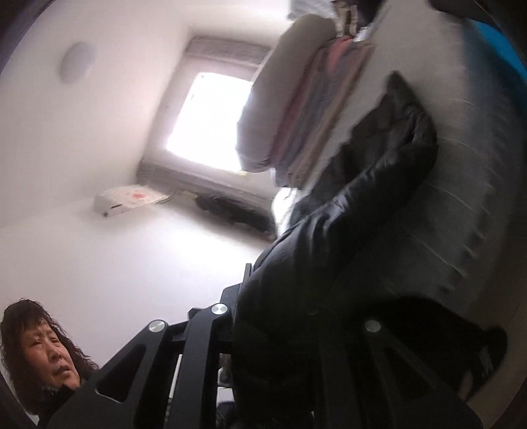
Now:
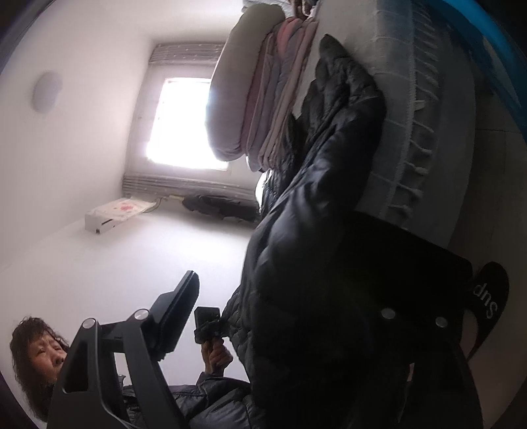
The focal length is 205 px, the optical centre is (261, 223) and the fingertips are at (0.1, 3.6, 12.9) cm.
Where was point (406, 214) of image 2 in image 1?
[449, 292]
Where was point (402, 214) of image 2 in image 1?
[446, 291]
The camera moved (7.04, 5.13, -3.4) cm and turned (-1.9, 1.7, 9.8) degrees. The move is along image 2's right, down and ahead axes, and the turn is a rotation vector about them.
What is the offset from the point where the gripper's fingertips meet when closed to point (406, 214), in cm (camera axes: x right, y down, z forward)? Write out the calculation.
Match in image 1: (449, 292)
Lens distortion: too large to triangulate
Depth: about 19.6 cm
Right of the camera: about 17.1 cm
Down from the camera: about -1.0 cm
From the fingertips = (right, down, depth) - fingertips = (17.1, -1.0, 19.6) - (0.1, 3.6, 12.9) = (17.0, -4.6, 6.7) cm
Between the fingers? no
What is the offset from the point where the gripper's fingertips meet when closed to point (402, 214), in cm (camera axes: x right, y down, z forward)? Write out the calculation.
Match in image 1: (446, 291)
Lens distortion: too large to triangulate
Depth: about 19.8 cm
Right of the camera: about 16.6 cm
Down from the camera: about -1.0 cm
From the fingertips = (right, down, depth) - fingertips = (16.6, -1.0, 19.8) - (0.1, 3.6, 12.9) = (16.5, -4.6, 6.9) cm
Between the fingers? no
